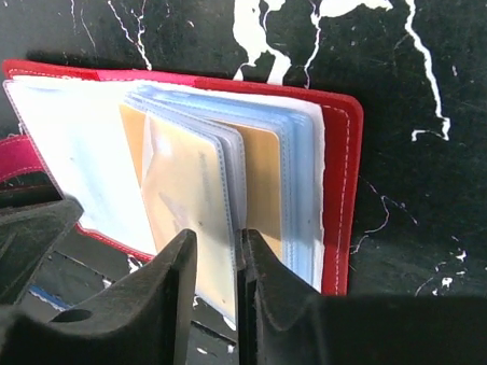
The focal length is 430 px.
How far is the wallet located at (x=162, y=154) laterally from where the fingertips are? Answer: left by 19 mm
